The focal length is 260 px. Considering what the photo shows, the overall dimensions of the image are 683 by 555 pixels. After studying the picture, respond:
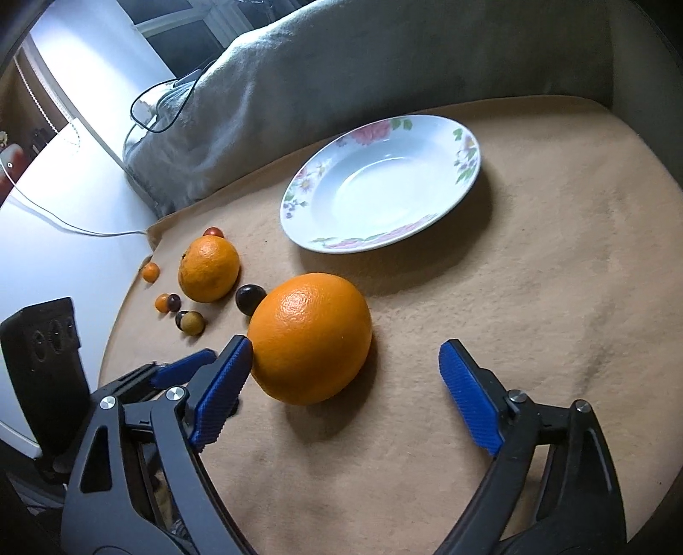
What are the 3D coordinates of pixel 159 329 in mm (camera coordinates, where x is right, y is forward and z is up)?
(-252, 288, -82)

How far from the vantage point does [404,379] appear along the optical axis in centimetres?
13.1

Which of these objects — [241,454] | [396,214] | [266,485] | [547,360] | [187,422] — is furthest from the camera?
[396,214]

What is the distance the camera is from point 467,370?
8.5cm

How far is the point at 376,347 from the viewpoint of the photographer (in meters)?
0.151

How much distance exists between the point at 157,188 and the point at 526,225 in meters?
0.606

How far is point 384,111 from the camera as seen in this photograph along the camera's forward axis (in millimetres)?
261

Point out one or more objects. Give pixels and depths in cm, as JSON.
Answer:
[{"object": "orange", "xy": [310, 337], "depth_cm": 11.5}]

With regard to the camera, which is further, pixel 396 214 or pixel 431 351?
pixel 396 214

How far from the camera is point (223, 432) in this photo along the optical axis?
0.517 feet

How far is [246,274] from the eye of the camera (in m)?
0.255

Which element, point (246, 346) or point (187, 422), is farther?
point (246, 346)

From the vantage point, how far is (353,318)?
0.417ft

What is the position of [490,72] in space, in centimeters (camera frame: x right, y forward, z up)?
(15.8, 18.9, 21.3)

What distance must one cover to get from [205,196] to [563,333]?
1.659 feet

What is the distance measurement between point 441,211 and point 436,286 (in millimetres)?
46

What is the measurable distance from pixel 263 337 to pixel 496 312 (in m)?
0.124

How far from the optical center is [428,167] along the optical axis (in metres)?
0.209
